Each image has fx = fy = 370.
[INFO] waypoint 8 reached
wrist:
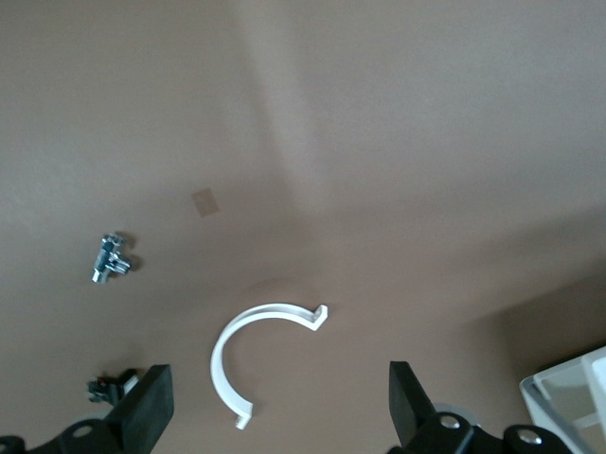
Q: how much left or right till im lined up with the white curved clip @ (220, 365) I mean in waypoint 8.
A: 101 mm to the left
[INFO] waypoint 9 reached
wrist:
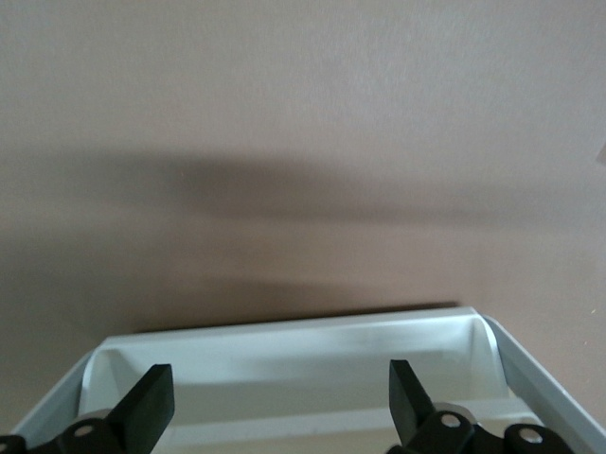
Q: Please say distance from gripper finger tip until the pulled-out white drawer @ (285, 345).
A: Roughly 73 mm
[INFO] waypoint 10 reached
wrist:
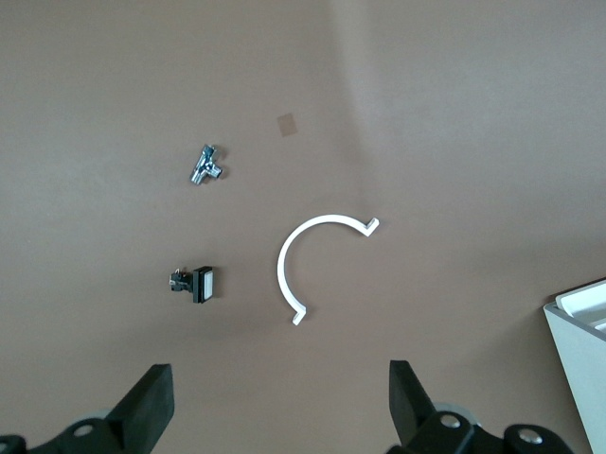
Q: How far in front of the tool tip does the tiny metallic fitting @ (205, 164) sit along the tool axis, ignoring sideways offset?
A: Roughly 384 mm
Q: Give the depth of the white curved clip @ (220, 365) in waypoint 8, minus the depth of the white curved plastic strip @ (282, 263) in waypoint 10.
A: -80 mm
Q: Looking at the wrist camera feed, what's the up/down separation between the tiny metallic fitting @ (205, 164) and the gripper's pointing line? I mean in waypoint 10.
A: 126 mm up
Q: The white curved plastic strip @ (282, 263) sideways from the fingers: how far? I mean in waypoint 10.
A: 25 mm to the left
